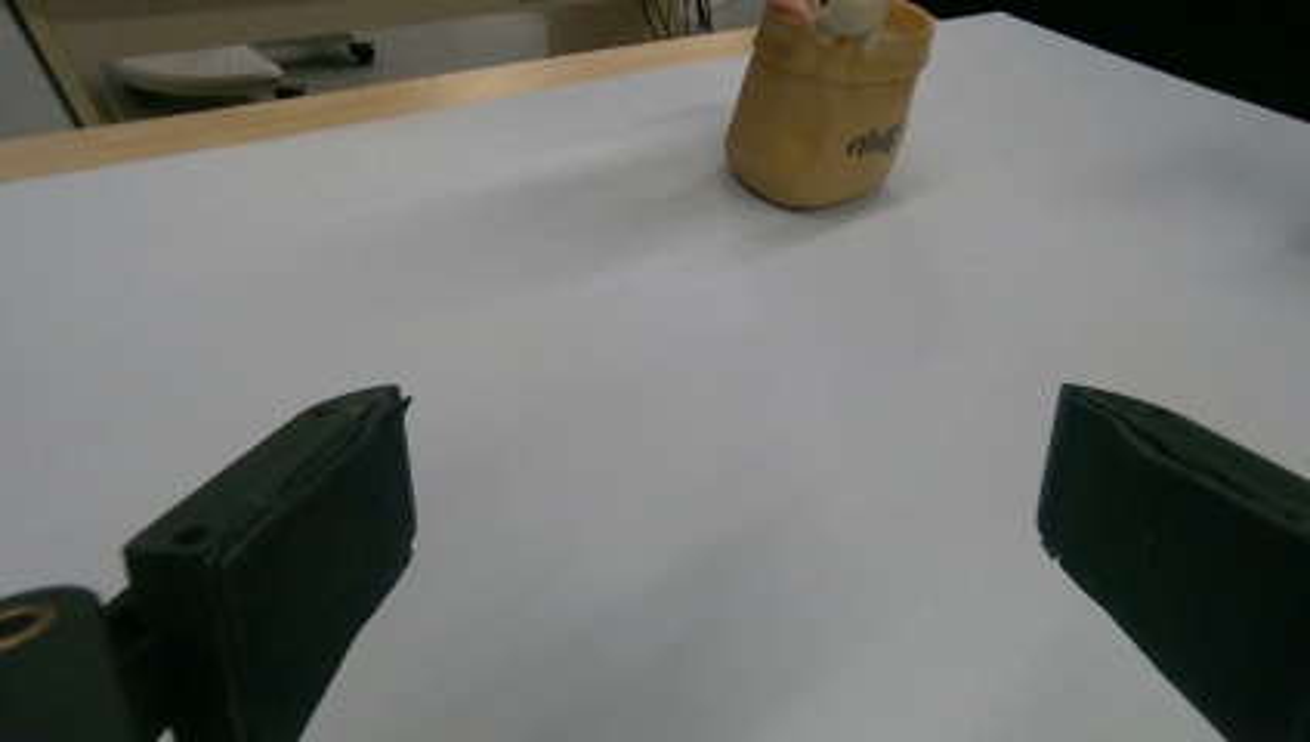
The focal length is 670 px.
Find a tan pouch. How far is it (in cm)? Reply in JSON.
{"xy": [817, 131], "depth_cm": 28.7}
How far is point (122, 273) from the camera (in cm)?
24.9
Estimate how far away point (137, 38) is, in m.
1.101
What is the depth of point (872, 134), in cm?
29.4
